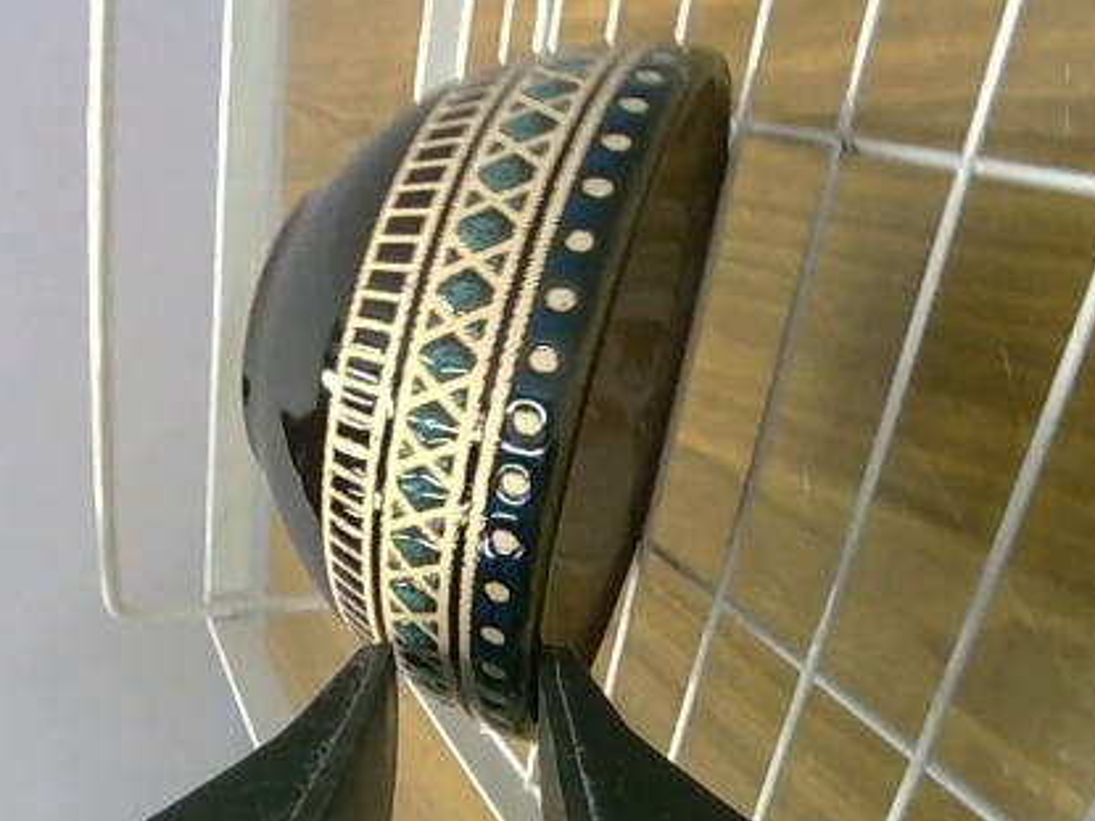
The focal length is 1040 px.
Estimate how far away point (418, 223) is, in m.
0.129
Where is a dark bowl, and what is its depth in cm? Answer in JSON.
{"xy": [476, 310], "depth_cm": 12.2}
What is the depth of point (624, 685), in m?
0.319
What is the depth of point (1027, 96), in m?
0.185
